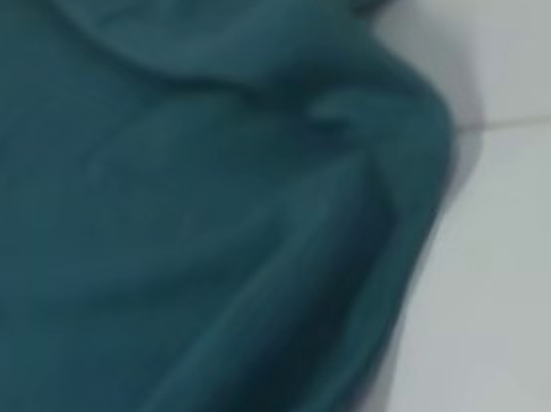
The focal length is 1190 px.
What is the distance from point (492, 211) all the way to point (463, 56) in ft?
0.248

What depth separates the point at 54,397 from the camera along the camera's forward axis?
0.329 meters

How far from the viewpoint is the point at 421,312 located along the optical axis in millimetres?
317

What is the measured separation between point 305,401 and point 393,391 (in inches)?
0.87

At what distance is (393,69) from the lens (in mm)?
367

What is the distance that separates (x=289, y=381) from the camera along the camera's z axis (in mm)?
304

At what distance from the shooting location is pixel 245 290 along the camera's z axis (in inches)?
13.05

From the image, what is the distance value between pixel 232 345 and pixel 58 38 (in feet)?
0.693

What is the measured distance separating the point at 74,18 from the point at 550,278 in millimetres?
245

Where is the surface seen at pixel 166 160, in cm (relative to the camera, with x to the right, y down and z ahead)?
(-3.6, -1.5, 39.7)

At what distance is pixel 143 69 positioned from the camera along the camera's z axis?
442 millimetres

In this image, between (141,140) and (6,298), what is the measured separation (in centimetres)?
7.6

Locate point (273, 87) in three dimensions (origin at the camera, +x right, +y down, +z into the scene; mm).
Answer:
(-1, -39, 391)

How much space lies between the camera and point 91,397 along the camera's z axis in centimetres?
32.4

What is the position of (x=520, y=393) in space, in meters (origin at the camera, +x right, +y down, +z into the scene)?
(0.057, 0.044, 0.289)

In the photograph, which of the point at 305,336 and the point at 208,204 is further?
the point at 208,204

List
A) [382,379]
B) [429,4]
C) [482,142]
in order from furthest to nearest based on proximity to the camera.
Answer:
[429,4]
[482,142]
[382,379]

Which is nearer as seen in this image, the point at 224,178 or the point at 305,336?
the point at 305,336

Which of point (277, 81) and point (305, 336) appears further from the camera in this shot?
point (277, 81)

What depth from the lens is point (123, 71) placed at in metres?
0.446

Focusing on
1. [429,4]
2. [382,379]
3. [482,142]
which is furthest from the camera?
[429,4]

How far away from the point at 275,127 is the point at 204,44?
51 millimetres

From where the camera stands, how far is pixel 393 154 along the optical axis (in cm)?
36.0
